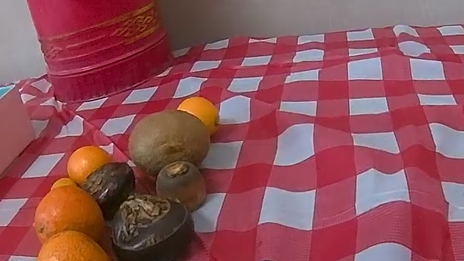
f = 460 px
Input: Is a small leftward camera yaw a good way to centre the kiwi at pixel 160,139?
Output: yes
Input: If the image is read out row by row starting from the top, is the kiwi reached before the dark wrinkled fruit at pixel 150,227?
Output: yes
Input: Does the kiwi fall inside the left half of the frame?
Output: yes
